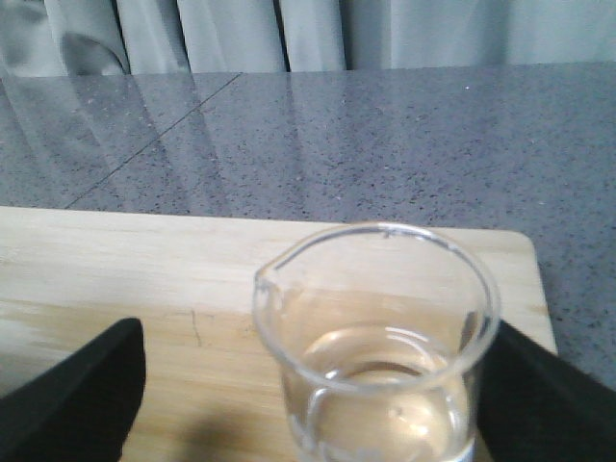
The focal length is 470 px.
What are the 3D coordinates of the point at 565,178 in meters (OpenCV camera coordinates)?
(0.145, -0.024, 0.272)

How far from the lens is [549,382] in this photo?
83 millimetres

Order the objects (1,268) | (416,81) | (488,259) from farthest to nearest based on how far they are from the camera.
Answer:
(416,81)
(1,268)
(488,259)

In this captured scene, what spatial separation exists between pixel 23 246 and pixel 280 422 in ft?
0.570

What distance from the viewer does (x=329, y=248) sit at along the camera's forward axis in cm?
11.1

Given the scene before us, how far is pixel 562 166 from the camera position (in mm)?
283

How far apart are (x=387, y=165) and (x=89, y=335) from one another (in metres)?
0.204

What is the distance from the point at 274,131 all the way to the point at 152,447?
0.921 feet

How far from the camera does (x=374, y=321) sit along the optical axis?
0.408ft

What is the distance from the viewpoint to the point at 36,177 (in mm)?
352

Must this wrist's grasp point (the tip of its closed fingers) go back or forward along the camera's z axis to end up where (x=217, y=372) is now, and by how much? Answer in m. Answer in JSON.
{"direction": "forward", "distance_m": 0.041}

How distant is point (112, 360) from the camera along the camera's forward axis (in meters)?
0.095

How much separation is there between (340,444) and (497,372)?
4.0 cm

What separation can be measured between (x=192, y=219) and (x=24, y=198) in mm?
159

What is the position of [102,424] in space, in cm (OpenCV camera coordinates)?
(-4.1, 4.0, 9.2)

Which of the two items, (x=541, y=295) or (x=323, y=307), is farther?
(x=541, y=295)

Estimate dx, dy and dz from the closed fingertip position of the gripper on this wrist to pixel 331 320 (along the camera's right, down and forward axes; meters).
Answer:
(0.004, -0.007, 0.001)

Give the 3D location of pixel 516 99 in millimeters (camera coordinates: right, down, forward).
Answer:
(164, -97, 381)

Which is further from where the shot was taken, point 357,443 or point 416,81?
point 416,81

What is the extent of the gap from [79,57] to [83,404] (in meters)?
0.604

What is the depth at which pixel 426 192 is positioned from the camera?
276 millimetres

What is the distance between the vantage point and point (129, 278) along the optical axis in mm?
207

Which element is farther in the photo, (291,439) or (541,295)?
(541,295)

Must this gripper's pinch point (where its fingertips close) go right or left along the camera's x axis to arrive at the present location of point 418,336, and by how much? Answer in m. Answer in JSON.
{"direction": "right", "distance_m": 0.028}

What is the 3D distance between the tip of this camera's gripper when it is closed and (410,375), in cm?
2.8

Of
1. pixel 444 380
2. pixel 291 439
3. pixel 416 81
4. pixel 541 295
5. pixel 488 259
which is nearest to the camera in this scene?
pixel 444 380

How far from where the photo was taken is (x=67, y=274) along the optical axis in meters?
0.215
